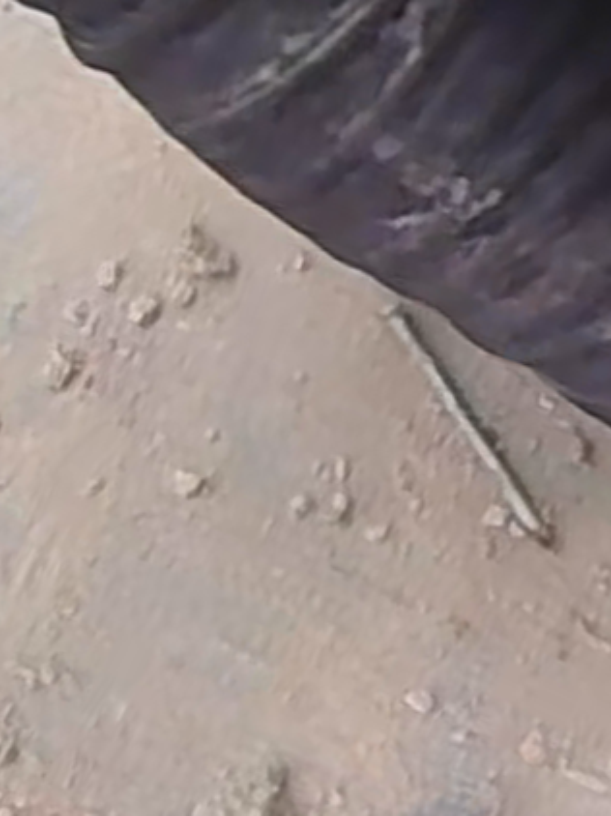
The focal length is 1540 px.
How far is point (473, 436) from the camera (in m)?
0.385
